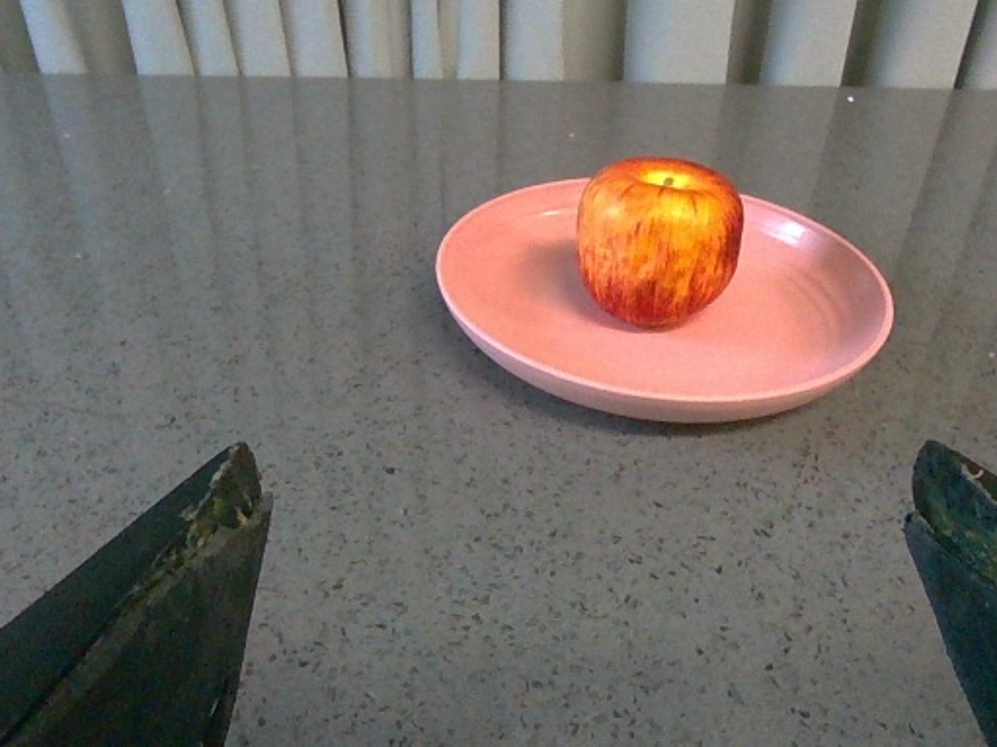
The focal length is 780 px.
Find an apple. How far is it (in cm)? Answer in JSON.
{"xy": [660, 242], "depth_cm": 30.1}
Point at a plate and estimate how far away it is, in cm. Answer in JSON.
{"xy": [797, 340], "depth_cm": 33.0}
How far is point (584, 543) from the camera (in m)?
0.239
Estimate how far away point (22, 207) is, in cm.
45.3
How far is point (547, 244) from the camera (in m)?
0.399
